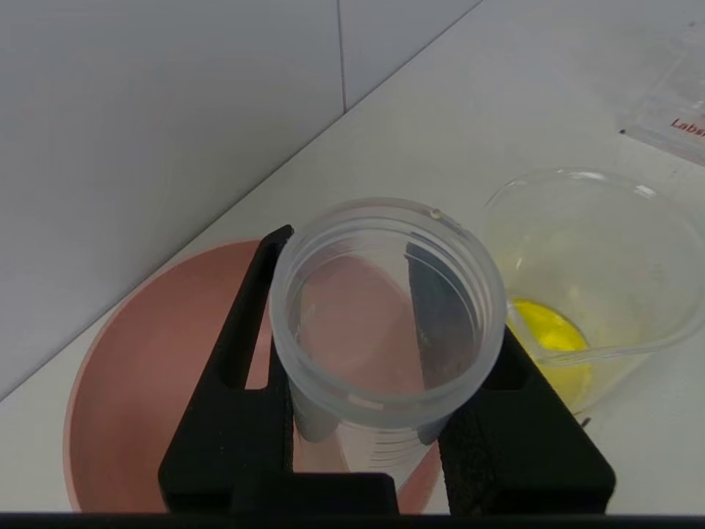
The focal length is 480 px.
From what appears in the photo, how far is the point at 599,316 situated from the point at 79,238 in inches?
11.60

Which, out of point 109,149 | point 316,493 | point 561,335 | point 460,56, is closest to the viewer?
point 316,493

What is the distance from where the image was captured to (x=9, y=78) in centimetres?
17.8

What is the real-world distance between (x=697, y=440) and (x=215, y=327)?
0.813 feet

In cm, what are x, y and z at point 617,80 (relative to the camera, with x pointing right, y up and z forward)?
(20.9, 14.6, 39.2)

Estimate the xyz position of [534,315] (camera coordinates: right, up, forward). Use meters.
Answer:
(0.102, -0.029, 0.277)

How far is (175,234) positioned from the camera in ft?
1.003

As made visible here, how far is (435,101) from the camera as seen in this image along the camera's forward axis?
395 millimetres

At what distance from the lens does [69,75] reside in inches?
7.72

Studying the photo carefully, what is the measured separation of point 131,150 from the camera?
243mm

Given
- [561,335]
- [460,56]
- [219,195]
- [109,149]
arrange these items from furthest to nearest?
1. [460,56]
2. [219,195]
3. [561,335]
4. [109,149]

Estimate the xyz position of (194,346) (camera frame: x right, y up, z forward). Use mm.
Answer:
(-82, -43, 241)

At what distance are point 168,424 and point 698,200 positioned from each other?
0.356 meters

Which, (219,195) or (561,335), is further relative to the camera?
(219,195)

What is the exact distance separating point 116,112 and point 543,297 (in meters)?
0.259

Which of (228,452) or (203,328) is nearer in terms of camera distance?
(228,452)

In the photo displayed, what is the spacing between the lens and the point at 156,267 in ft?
1.010

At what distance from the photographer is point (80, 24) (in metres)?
0.189

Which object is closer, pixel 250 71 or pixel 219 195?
pixel 250 71

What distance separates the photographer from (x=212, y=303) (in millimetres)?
239

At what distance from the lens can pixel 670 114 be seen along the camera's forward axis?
1.143 ft

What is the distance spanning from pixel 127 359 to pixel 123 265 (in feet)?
0.301

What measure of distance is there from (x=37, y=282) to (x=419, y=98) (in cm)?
31.1
